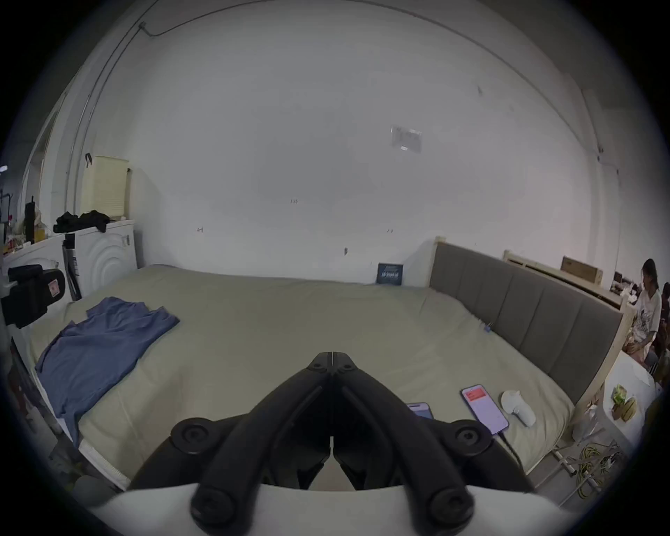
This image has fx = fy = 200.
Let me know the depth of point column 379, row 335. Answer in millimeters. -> Depth: 643 millimeters.
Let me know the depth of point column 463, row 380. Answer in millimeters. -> Depth: 422 millimeters.
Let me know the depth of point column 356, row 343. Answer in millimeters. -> Depth: 594 millimeters.
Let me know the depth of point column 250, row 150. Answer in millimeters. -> Depth: 1013 millimeters.
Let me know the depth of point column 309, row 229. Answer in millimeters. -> Depth: 1168 millimeters.
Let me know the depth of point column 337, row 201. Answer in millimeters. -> Depth: 1142 millimeters.
